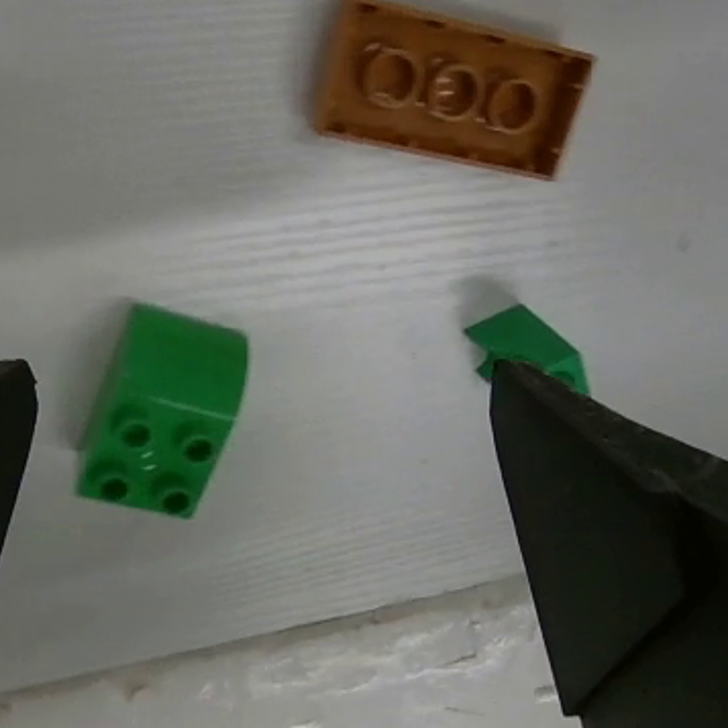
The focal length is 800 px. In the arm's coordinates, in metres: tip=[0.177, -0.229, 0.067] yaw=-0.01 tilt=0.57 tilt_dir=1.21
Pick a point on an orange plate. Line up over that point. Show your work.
Orange plate: pixel (453, 88)
Going straight down, the gripper lands at: (215, 274)
Gap right in the picture ≈ 0.059 m
Gap up in the picture ≈ 0.045 m
Picture right, in the arm's axes = (cos(yaw), sin(yaw)) = (cos(-0.01), sin(-0.01)) = (1.000, -0.010)
Picture up, in the arm's axes = (-sin(yaw), cos(yaw)) = (0.010, 1.000)
Move = gap right * picture right + gap up * picture up = 0.059 * (1.000, -0.010) + 0.045 * (0.010, 1.000) = (0.059, 0.044) m
Target = tip + move = (0.177, -0.229) + (0.059, 0.044) = (0.236, -0.185) m
Distance to move = sqrt(0.059^2 + 0.044^2) = 0.074 m
Already lined up (within 0.02 m)? 0.074 >= 0.02, so no
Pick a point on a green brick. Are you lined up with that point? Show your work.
Green brick: pixel (164, 408)
Going straight down, the gripper lands at: (215, 274)
Gap right in the picture ≈ -0.016 m
Gap up in the picture ≈ -0.027 m
Picture right, in the arm's axes = (cos(yaw), sin(yaw)) = (cos(-0.01), sin(-0.01)) = (1.000, -0.010)
Picture up, in the arm's axes = (-sin(yaw), cos(yaw)) = (0.010, 1.000)
Move = gap right * picture right + gap up * picture up = -0.016 * (1.000, -0.010) + (-0.027) * (0.010, 1.000) = (-0.016, -0.027) m
Target = tip + move = (0.177, -0.229) + (-0.016, -0.027) = (0.161, -0.256) m
Distance to move = sqrt((-0.016)^2 + (-0.027)^2) = 0.031 m
Lined up (within 0.02 m)? 0.031 >= 0.02, so no
